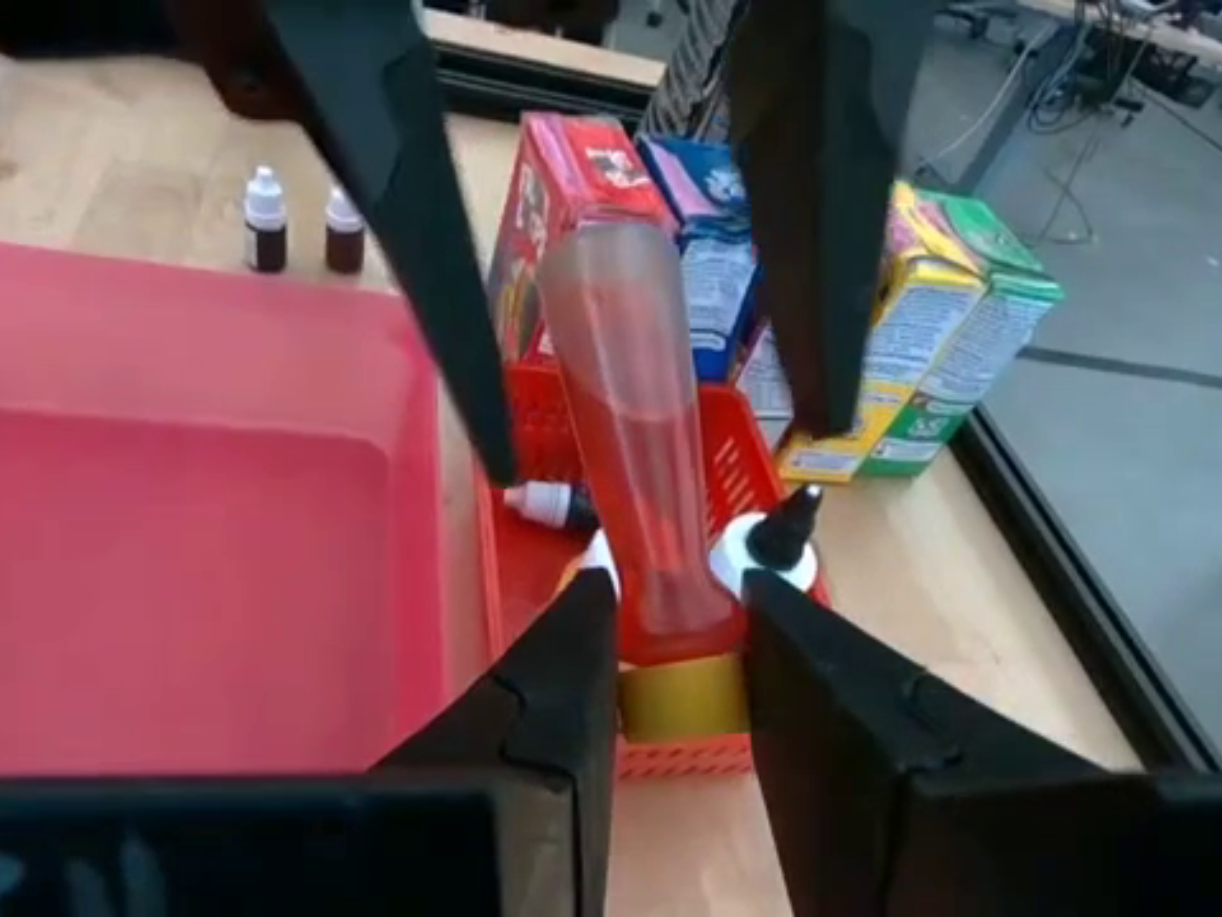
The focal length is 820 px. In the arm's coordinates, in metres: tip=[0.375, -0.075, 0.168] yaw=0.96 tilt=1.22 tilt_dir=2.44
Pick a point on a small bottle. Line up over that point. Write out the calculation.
Small bottle: at (263, 194)
Where the gripper would land: (672, 602)
Error right in the picture ≈ -0.137 m
Error up in the picture ≈ 0.286 m
Picture right, in the arm's axes = (cos(yaw), sin(yaw)) = (cos(0.96), sin(0.96)) = (0.574, 0.819)
Picture up, in the arm's axes = (-sin(yaw), cos(yaw)) = (-0.819, 0.574)
Move = error right * picture right + error up * picture up = -0.137 * (0.574, 0.819) + 0.286 * (-0.819, 0.574) = (-0.313, 0.052) m
New position = tip + move = (0.375, -0.075) + (-0.313, 0.052) = (0.062, -0.023) m
Length of the move = sqrt((-0.313)^2 + 0.052^2) = 0.317 m
Lined up before moving (within 0.02 m)? 0.317 >= 0.02, so no
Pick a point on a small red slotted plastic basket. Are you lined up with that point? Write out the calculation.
Small red slotted plastic basket: at (528, 551)
Where the gripper would land: (672, 602)
Error right in the picture ≈ 0.004 m
Error up in the picture ≈ 0.150 m
Picture right, in the arm's axes = (cos(yaw), sin(yaw)) = (cos(0.96), sin(0.96)) = (0.574, 0.819)
Picture up, in the arm's axes = (-sin(yaw), cos(yaw)) = (-0.819, 0.574)
Move = error right * picture right + error up * picture up = 0.004 * (0.574, 0.819) + 0.150 * (-0.819, 0.574) = (-0.121, 0.089) m
New position = tip + move = (0.375, -0.075) + (-0.121, 0.089) = (0.254, 0.014) m
Length of the move = sqrt((-0.121)^2 + 0.089^2) = 0.150 m
Lined up (within 0.02 m)? 0.150 >= 0.02, so no
